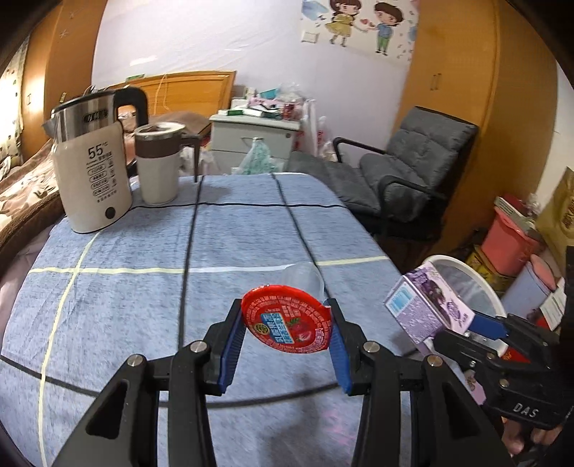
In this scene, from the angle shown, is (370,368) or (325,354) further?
(325,354)

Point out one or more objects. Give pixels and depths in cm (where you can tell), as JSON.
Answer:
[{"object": "white-and-brown jug", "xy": [160, 167], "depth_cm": 30.2}, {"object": "carton", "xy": [427, 311], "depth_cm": 13.1}, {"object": "white electric kettle", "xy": [92, 180]}, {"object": "grey armchair", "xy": [405, 172], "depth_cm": 68.9}, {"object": "red foil lid", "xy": [286, 323], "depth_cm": 10.1}, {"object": "blue tablecloth", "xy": [126, 305], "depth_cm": 18.7}]

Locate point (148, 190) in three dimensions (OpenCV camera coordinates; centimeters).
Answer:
(-23.5, -9.8, 32.4)

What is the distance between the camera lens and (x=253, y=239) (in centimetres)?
31.1

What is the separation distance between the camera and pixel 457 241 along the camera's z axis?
72.4 cm

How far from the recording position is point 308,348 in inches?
4.21

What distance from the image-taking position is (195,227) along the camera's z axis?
306 mm

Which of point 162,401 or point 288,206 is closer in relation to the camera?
point 162,401

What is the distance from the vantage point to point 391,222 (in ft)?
2.152

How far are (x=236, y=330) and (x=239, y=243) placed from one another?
0.214 m

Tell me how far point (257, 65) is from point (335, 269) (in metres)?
1.371

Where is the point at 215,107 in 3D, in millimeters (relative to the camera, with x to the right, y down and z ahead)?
(-411, -833, 1083)

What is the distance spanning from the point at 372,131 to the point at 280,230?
4.120ft

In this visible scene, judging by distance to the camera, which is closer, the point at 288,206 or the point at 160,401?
the point at 160,401

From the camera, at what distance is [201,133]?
94.3cm

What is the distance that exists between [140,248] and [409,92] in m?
1.460

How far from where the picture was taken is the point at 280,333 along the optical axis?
10.6 centimetres

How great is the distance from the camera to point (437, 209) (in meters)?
0.660
